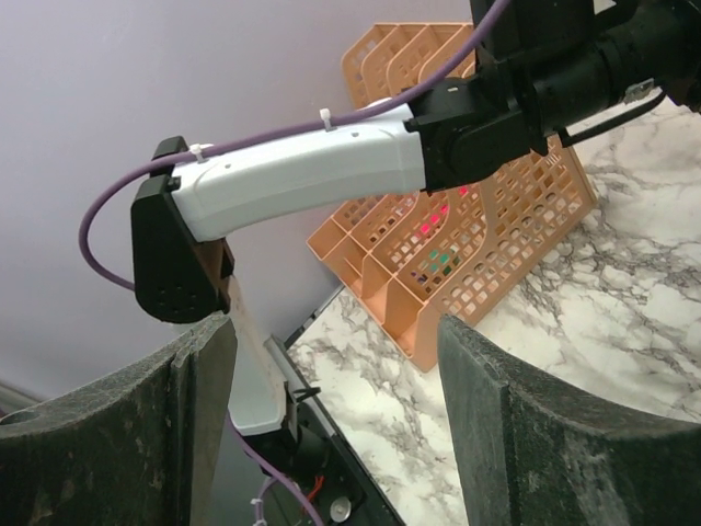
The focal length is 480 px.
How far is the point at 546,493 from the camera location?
0.215 feet

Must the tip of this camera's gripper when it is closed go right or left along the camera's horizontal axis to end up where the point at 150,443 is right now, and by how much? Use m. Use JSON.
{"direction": "left", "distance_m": 0.031}

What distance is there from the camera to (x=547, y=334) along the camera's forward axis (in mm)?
551

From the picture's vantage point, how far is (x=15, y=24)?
0.567 m

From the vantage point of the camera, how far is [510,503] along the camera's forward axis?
0.080 metres

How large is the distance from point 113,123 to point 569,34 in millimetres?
584

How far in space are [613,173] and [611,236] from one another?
10.8 cm

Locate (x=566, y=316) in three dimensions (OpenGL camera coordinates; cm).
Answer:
(25.1, -6.2, -54.9)

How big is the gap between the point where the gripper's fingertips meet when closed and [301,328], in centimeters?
74.3

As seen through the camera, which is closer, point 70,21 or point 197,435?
point 197,435

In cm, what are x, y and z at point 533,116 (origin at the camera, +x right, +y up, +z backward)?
(12.3, 9.8, -31.7)

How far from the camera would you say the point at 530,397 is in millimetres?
81

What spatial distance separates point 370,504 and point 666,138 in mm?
595

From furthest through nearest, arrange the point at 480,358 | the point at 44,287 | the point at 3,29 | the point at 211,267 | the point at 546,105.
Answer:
the point at 44,287, the point at 3,29, the point at 211,267, the point at 546,105, the point at 480,358

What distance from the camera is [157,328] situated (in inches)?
30.45

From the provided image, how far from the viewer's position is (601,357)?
1.627 ft

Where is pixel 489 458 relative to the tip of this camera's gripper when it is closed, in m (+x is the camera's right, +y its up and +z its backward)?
(0.032, -0.018, 0.057)

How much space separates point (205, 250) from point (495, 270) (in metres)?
0.376

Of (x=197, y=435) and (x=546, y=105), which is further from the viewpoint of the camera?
(x=546, y=105)

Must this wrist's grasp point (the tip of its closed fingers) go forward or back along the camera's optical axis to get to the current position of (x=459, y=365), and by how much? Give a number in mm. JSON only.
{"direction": "back", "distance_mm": 33}

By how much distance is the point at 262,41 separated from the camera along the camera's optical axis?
27.54 inches

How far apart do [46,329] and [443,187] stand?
645 millimetres

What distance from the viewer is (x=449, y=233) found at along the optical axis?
647 mm

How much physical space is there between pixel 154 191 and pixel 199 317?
112mm

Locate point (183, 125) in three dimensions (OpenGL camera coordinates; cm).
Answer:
(-24.2, 19.9, -68.9)

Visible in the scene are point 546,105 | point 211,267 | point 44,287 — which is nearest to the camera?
point 546,105

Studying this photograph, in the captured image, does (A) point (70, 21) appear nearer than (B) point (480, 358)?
No
